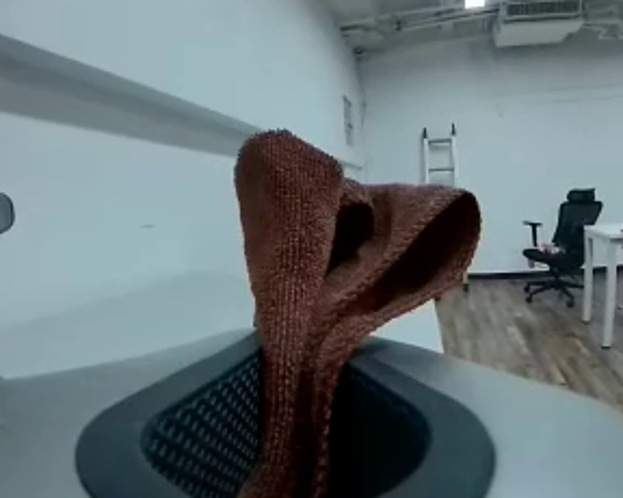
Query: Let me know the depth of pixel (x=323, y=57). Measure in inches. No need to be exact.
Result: I'd estimate 99 in.
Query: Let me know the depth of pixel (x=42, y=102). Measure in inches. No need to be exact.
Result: I'd estimate 28 in.
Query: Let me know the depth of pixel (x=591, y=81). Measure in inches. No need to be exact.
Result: I'd estimate 108 in.
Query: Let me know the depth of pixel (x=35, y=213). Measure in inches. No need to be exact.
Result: I'd estimate 30 in.
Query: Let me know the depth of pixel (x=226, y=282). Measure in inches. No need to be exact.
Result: I'd estimate 50 in.
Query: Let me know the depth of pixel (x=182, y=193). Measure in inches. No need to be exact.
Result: I'd estimate 52 in.
